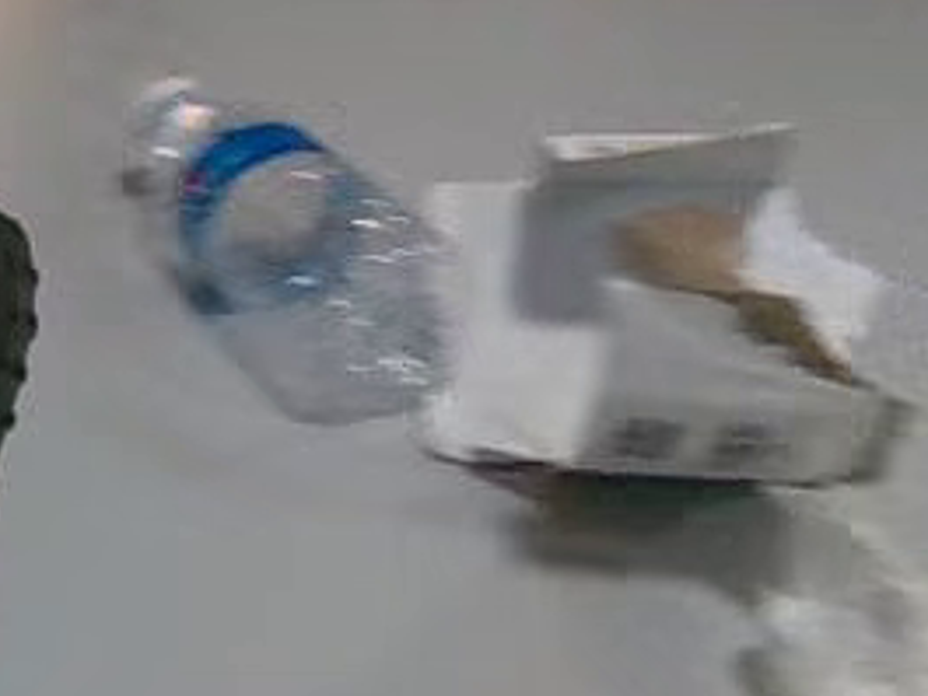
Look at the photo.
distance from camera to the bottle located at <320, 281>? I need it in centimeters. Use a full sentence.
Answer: The z-distance from the camera to the bottle located at <320, 281> is 41.7cm.
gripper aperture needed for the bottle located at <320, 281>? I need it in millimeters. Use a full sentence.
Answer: To grasp the bottle located at <320, 281>, the gripper must open about 61mm.
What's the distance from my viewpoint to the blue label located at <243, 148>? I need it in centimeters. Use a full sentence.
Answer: Relative to the camera, the blue label located at <243, 148> sits at a depth of 40.0cm.
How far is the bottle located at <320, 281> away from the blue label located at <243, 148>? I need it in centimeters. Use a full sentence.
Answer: A string stretched from the bottle located at <320, 281> to the blue label located at <243, 148> would measure 4.8cm.
